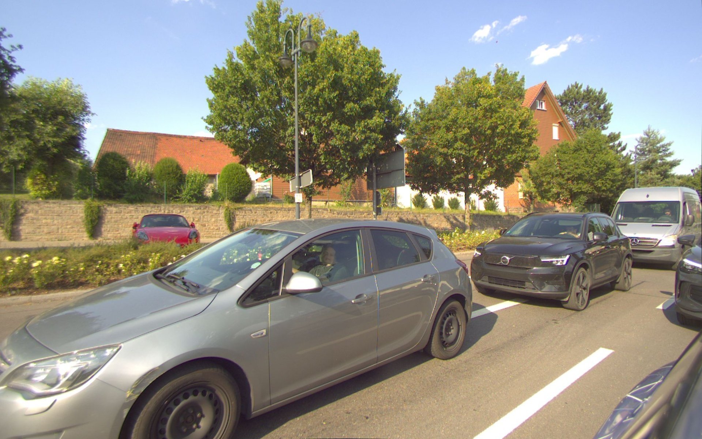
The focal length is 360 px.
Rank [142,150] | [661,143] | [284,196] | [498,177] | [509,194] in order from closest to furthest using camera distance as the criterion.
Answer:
1. [498,177]
2. [284,196]
3. [509,194]
4. [142,150]
5. [661,143]

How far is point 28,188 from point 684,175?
5794 cm

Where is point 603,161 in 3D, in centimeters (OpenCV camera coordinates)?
(1580, -317, 2229)

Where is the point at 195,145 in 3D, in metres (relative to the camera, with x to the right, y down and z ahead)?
(-17.13, -7.58, 41.18)

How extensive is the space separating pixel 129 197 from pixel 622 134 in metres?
46.5

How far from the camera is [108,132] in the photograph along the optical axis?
3894cm

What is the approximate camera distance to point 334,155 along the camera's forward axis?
1270 cm

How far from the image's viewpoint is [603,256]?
666cm

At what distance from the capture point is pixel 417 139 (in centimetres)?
1853

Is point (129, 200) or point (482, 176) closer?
point (482, 176)

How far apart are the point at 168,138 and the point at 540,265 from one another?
43.2 meters

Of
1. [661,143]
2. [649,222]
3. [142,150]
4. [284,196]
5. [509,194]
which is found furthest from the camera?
[661,143]

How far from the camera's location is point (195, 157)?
39.1 m

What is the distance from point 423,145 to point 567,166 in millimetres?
10761

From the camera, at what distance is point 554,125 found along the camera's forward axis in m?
37.0

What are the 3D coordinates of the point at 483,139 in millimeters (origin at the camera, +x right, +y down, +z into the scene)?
(6742, -3572, 17897)

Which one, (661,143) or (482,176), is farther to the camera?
(661,143)

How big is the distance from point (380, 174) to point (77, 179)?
16.3 m

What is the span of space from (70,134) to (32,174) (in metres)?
2.67

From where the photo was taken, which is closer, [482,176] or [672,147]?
[482,176]

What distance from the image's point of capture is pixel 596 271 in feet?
20.7

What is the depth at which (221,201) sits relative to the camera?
74.3 feet

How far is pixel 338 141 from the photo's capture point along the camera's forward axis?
11.9 m
